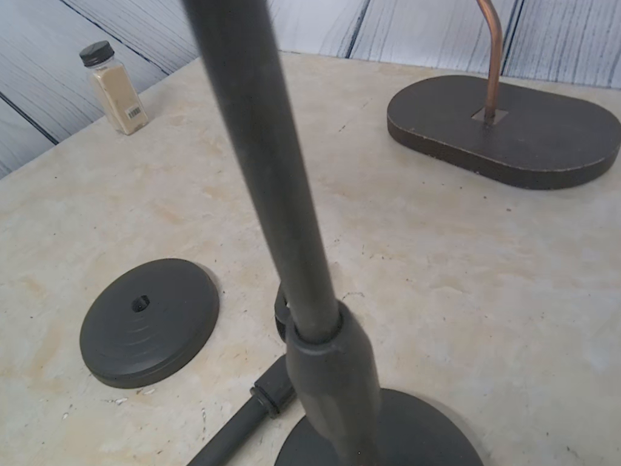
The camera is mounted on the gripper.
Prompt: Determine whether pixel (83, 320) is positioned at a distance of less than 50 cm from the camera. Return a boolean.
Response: true

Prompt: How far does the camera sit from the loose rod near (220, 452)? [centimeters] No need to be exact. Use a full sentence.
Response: The depth of the loose rod near (220, 452) is 23 cm.

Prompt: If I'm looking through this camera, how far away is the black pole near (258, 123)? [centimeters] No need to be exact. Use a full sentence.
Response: Measured from the camera, the black pole near (258, 123) is 7 cm away.

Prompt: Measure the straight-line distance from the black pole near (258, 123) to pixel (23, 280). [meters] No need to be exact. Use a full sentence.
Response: The real-world distance between the black pole near (258, 123) and pixel (23, 280) is approximately 0.43 m.

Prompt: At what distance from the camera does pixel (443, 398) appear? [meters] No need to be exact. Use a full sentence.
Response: Measured from the camera, pixel (443, 398) is 0.24 m away.

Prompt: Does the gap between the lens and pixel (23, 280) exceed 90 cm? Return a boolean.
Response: false

